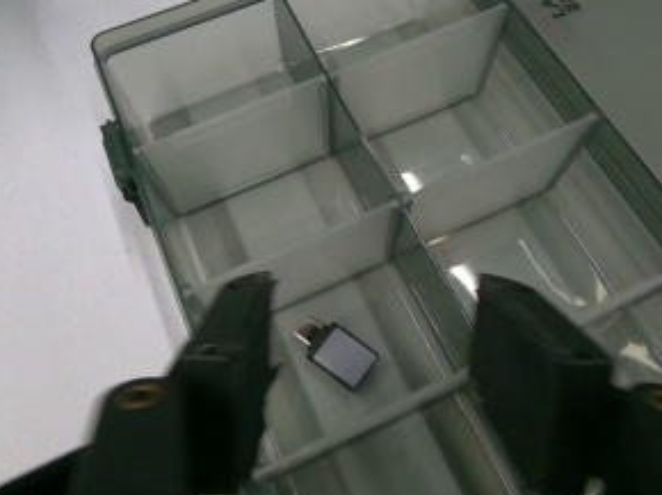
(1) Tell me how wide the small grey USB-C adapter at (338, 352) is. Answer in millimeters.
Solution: Best guess: 14 millimeters.
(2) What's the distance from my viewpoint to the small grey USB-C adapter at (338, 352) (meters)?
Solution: Close to 0.156 meters.
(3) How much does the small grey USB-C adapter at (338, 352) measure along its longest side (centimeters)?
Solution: It's about 2.7 centimeters long.
